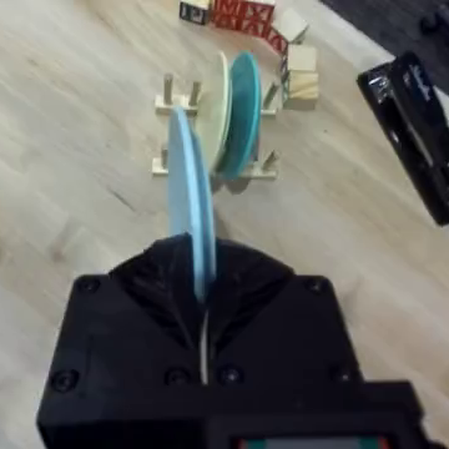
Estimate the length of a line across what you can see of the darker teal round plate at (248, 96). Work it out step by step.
Physical size ~ 10.5 cm
Edge pixels: (233, 178), (251, 54)
Size in pixels = sqrt((251 - 233)**2 + (178 - 54)**2) = 125 px
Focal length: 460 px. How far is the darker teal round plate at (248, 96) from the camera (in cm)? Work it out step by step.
Depth = focal length * physical size / size in pixels = 460 * 10.5 / 125 = 38.6 cm
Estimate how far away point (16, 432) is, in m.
0.419
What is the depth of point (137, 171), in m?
0.470
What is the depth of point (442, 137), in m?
0.443
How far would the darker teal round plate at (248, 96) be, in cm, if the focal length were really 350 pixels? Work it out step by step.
Depth = focal length * physical size / size in pixels = 350 * 10.5 / 125 = 29.4 cm
